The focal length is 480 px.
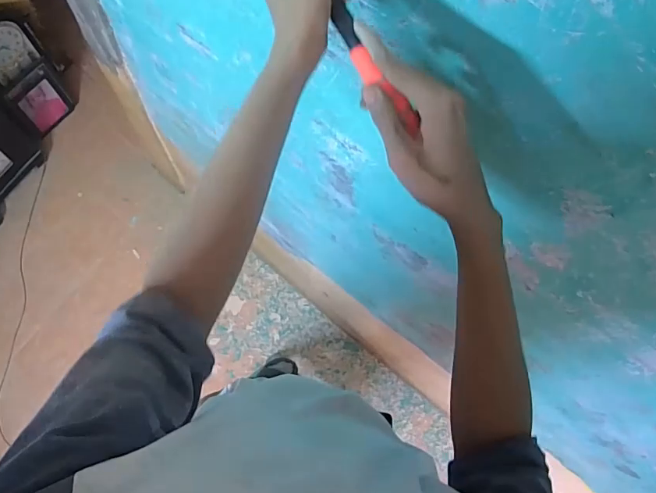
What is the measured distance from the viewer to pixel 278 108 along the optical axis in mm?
370

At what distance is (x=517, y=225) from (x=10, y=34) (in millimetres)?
2286

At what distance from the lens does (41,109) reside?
2076mm

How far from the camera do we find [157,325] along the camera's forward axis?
0.342 meters

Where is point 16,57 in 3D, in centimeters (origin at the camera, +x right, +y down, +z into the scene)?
(-150.1, -89.2, 184.0)

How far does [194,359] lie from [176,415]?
5.5 cm

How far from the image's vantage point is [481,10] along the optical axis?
14.09 inches

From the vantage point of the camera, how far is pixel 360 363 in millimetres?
2173

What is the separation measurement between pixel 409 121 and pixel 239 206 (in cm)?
15.5

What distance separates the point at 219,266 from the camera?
1.302 feet

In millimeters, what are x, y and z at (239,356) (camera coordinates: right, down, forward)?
(-380, 494, 2075)

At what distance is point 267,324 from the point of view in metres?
2.155

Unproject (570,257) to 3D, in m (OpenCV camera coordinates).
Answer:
(0.315, 0.023, 0.566)

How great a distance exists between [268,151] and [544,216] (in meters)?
0.350

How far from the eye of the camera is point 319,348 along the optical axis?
7.173 feet

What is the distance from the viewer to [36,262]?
208.3 cm
